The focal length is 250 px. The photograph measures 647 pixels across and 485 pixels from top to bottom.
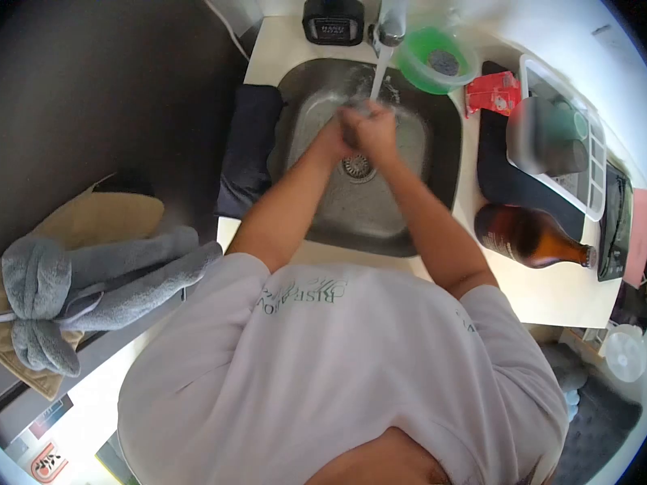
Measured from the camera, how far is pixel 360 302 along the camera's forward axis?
0.686 feet

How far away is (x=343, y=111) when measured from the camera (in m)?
0.35

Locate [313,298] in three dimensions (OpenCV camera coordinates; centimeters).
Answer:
(-0.8, 4.7, 20.9)

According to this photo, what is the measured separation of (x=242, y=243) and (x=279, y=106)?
321 millimetres

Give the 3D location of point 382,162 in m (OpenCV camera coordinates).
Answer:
(0.088, -0.118, 0.346)

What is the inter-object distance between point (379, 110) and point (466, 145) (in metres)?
0.20

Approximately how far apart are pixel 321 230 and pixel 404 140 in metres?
0.35

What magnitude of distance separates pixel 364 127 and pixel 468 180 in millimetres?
238

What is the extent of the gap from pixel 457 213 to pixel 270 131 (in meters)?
0.40

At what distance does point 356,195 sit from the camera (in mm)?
645

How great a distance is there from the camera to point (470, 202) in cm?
41.8

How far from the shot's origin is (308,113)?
599mm

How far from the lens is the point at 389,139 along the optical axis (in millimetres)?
341

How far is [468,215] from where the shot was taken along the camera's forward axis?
1.388ft

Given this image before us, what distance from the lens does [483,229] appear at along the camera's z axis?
1.278ft

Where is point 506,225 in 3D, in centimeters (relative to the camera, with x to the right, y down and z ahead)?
(29.9, -3.0, 32.6)

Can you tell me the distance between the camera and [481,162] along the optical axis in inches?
15.76
